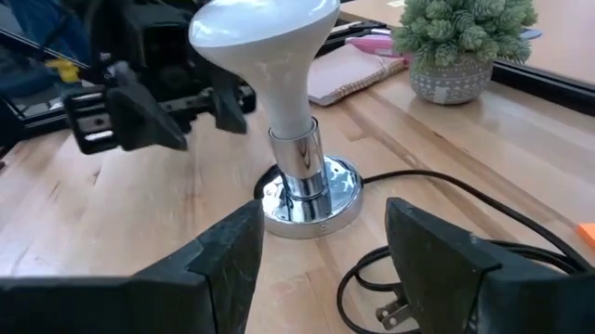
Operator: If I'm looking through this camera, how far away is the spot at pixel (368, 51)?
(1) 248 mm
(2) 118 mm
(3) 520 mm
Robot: 3
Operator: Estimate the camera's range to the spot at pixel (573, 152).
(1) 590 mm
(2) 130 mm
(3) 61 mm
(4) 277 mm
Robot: 4
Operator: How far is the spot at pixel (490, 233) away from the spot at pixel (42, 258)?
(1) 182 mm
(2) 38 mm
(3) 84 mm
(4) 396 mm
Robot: 4
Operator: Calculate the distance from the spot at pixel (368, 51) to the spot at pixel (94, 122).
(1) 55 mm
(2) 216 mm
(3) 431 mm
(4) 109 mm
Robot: 3
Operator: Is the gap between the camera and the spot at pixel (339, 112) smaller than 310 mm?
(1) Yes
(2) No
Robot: 2
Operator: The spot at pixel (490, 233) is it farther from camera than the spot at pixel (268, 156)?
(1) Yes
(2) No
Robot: 2
